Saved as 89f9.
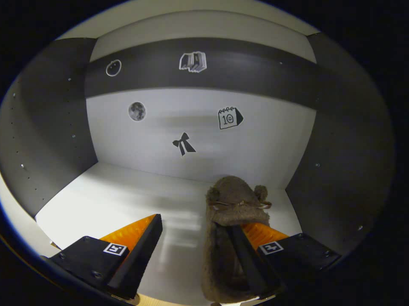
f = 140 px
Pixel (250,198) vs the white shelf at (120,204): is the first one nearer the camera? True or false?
true
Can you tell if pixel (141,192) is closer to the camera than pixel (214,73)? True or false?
false
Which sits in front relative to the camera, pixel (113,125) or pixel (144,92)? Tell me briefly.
From the camera's viewpoint, the closer of pixel (113,125) and pixel (144,92) is pixel (144,92).
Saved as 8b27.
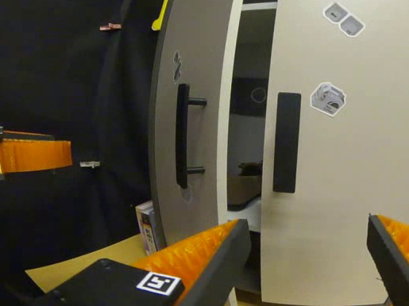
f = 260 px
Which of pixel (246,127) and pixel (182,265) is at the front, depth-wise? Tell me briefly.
Between pixel (182,265) and pixel (246,127), the nearer to the camera turns out to be pixel (182,265).
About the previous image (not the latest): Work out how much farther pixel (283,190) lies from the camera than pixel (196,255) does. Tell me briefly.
How much farther pixel (283,190) is than pixel (196,255) from the camera: 5.5 inches.
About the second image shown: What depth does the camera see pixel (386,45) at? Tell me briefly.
Relative to the camera, pixel (386,45) sits at a depth of 9.8 inches.
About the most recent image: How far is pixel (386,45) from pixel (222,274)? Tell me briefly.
The vector from pixel (386,45) to pixel (222,274) has a length of 14.3 inches.
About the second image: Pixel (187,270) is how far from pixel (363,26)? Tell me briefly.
Going straight from pixel (363,26) to pixel (187,270) covers 14.9 inches.
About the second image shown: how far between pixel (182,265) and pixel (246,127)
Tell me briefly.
Straight-line distance, pixel (182,265) to pixel (246,127): 25.9 inches.
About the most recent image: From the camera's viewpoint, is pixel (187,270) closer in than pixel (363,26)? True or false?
true
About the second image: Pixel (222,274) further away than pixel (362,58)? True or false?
false
